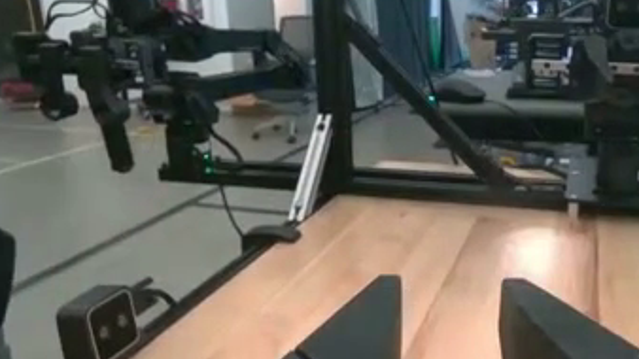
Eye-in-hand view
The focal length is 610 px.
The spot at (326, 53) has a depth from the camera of 771 millimetres.
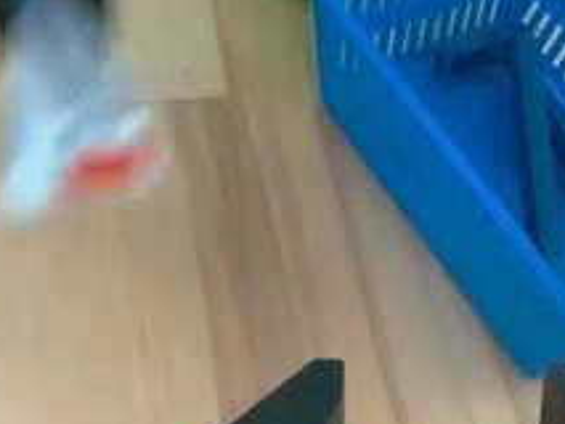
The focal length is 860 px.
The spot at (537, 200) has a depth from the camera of 277 millimetres.
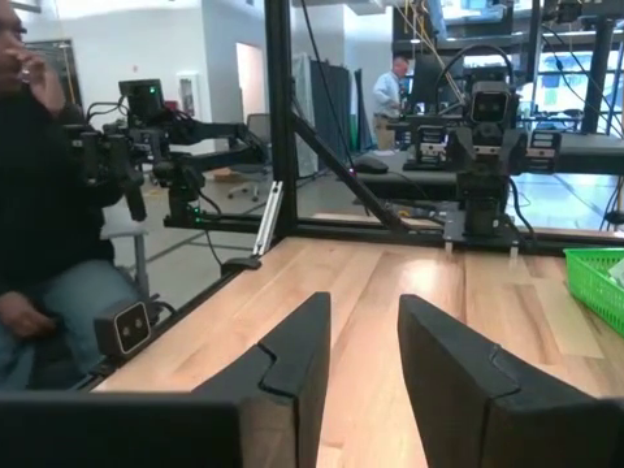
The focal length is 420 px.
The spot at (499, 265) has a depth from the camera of 647 millimetres.
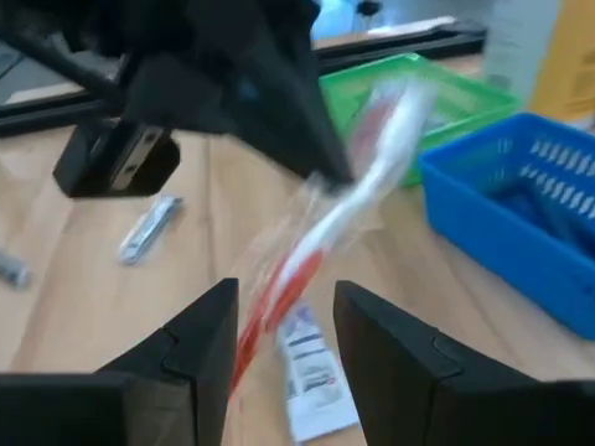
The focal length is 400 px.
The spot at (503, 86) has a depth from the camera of 385 millimetres.
